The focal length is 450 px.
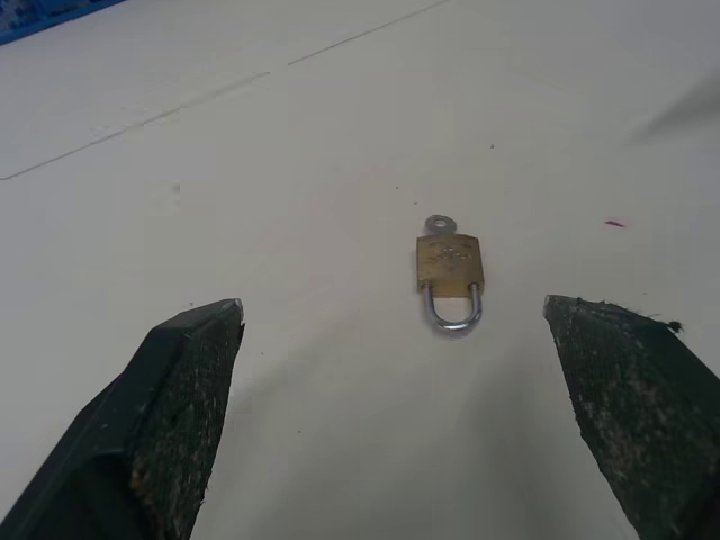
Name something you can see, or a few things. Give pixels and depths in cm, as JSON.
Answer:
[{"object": "small silvery key", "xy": [441, 225], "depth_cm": 19.1}, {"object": "small golden-brass padlock", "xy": [450, 264], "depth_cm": 16.5}]

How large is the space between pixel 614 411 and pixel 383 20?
1.228 ft

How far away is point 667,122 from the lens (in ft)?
0.753

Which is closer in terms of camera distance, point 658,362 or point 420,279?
point 658,362

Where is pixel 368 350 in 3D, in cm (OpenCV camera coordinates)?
(0.3, 2.5, 15.4)

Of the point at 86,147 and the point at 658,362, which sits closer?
the point at 658,362

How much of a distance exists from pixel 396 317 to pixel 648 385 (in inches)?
4.00

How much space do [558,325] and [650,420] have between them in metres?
0.033

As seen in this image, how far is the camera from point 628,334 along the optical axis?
7.2cm

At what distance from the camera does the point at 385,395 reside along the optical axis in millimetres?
141

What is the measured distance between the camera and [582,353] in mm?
87

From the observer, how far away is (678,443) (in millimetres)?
61

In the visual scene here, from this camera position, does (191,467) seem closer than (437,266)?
Yes

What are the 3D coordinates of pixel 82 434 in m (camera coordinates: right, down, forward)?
(-0.036, 0.021, 0.058)

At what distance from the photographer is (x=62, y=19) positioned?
454 millimetres

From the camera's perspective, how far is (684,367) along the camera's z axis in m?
0.065

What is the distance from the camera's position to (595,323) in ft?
0.267

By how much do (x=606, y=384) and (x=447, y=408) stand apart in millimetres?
63
